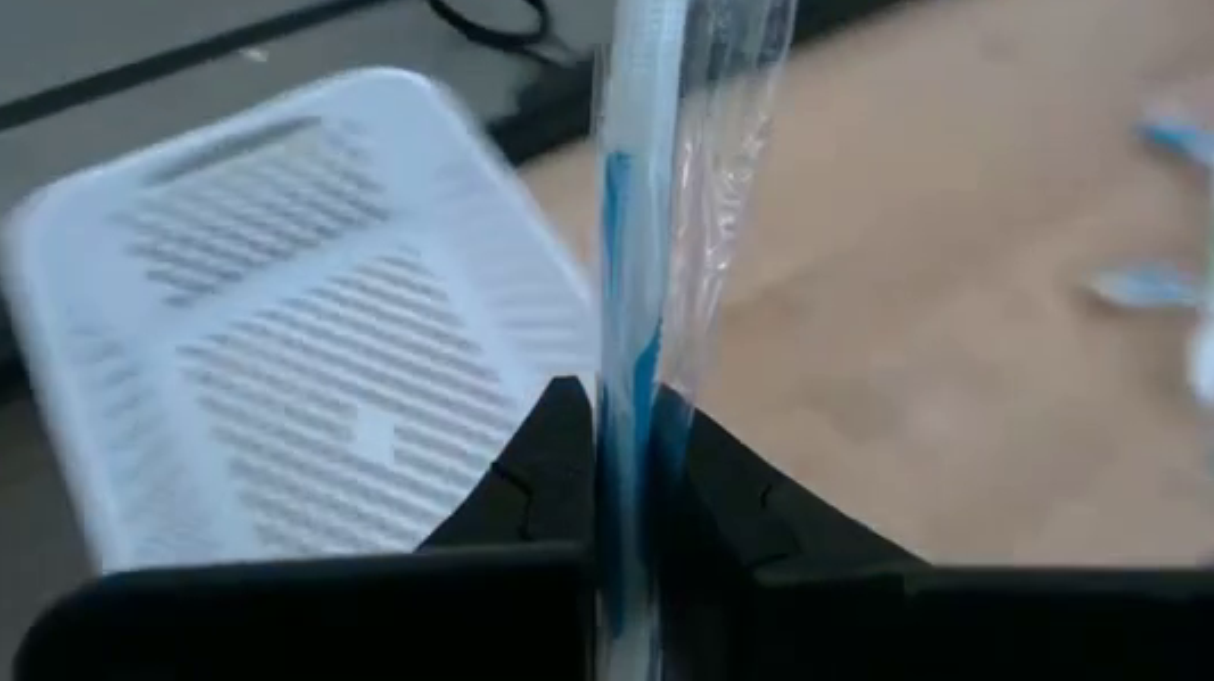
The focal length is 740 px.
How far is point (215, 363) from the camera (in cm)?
29.5
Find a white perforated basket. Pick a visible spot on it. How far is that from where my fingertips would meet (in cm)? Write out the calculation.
Where the fingertips would meet: at (614, 407), depth ≈ 11.0 cm
White perforated basket: at (294, 283), depth ≈ 31.5 cm
Ahead = object depth - fingertip depth = 31.5 - 11.0 = 20.5 cm
Right of the fingertips ≈ -11.7 cm
Down from the fingertips ≈ -1.7 cm
Distance = sqrt(ahead^2 + right^2 + down^2) = sqrt(20.5^2 + (-11.7)^2 + (-1.7)^2) = 23.7 cm
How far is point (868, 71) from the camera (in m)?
0.415
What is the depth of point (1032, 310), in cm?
34.1
